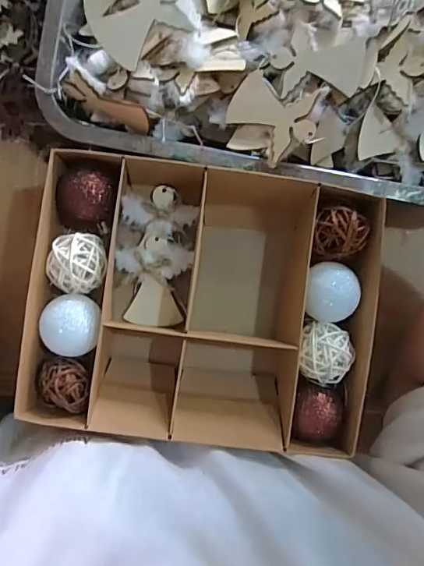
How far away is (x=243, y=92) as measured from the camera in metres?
0.311

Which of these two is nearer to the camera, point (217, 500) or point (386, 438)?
point (217, 500)

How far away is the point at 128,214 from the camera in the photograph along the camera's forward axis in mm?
308

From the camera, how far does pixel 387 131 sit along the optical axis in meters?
0.327

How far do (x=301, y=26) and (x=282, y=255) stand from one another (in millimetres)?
155

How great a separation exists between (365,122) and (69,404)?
27.4 cm

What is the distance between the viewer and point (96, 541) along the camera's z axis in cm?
20.9

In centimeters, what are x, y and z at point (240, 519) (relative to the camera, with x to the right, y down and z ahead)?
(1.4, 11.9, 22.8)

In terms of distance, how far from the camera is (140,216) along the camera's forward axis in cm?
30.8

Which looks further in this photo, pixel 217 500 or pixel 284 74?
pixel 284 74

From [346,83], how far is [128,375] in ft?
0.798

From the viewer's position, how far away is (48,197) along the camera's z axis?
0.904 ft

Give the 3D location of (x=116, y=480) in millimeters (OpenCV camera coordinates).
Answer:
(-51, 106, 244)

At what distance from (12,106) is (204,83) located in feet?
0.484

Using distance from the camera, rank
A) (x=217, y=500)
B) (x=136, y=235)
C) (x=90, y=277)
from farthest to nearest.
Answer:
(x=136, y=235), (x=90, y=277), (x=217, y=500)

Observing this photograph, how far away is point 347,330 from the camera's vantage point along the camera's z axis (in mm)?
302

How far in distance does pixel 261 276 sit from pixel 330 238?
2.26 inches

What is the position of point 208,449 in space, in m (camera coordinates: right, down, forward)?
(-0.002, 0.103, 0.283)

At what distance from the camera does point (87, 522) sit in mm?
217

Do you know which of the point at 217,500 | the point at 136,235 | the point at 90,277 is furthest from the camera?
the point at 136,235

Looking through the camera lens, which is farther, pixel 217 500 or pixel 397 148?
pixel 397 148

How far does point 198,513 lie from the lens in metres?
0.231

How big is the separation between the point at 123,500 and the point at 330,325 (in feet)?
0.531
